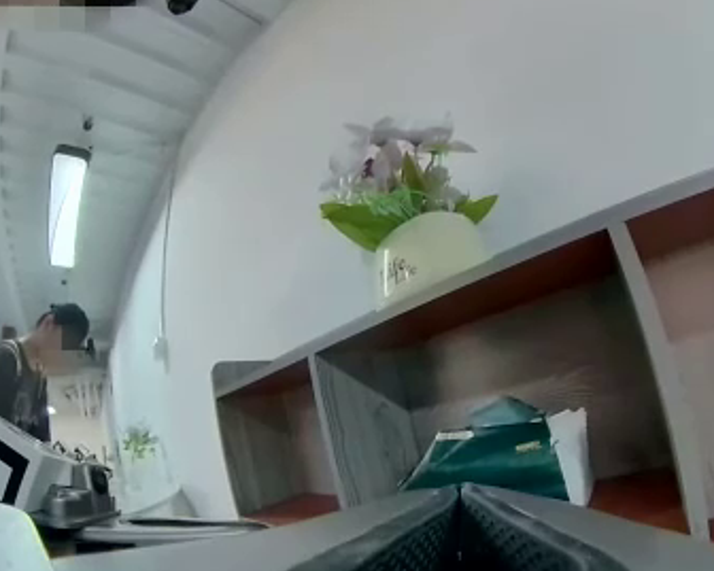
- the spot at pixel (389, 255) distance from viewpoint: 30.9 cm
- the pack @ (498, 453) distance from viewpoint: 20.7 cm
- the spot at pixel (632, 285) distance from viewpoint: 14.1 cm
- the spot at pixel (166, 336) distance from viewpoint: 139.6 cm
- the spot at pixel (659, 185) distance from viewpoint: 22.0 cm
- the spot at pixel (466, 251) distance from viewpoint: 27.3 cm
